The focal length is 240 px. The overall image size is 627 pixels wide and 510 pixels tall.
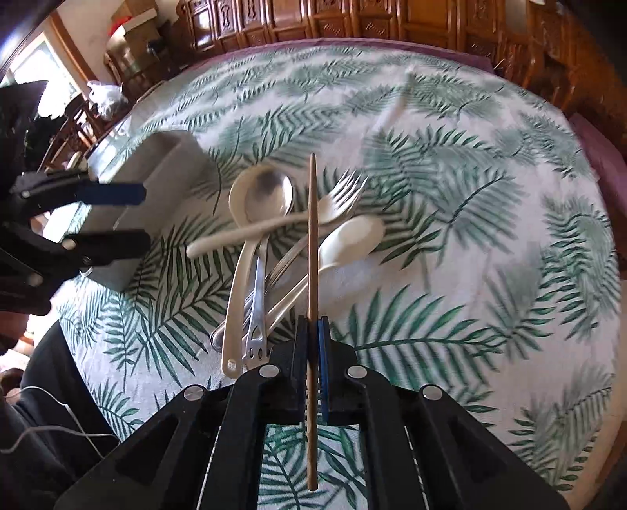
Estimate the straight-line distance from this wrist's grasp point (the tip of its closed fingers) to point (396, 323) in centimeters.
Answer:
5.9

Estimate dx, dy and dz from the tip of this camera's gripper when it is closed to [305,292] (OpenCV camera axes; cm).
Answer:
(-0.6, -1.7, 4.1)

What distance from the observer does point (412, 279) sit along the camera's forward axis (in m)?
0.161

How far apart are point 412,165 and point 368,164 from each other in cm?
4.3

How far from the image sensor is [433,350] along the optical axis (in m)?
0.138

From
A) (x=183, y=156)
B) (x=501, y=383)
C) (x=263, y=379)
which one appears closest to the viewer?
(x=263, y=379)

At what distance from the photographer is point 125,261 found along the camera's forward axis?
20.0cm

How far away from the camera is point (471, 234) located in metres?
0.164

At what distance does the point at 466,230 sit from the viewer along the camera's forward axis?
6.54 inches

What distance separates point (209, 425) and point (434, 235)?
0.184 m

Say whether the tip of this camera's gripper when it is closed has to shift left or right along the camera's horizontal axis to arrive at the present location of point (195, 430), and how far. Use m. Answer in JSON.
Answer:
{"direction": "left", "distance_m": 0.035}

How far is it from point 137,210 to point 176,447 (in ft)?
0.769

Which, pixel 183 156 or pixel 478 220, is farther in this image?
pixel 183 156

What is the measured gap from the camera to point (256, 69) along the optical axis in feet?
1.331

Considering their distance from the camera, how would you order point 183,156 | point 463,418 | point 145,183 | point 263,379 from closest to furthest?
point 463,418
point 263,379
point 145,183
point 183,156

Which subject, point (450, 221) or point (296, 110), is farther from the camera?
point (296, 110)

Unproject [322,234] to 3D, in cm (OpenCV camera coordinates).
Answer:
(0.8, -2.3, 18.8)

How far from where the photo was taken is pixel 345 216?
18.7cm

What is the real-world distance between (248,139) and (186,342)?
0.243 meters

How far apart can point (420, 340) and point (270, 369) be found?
10.8cm

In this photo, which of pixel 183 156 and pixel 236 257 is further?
pixel 183 156

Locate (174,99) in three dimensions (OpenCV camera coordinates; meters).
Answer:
(-0.374, -0.452, 0.463)

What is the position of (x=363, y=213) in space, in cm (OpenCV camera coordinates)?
(4.2, -4.2, 19.0)

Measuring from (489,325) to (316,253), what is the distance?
133mm

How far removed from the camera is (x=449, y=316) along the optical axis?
0.144 metres

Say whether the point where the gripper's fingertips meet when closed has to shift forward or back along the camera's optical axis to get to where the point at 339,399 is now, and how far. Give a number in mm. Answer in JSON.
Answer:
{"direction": "back", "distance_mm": 59}

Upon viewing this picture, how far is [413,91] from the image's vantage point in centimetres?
26.2
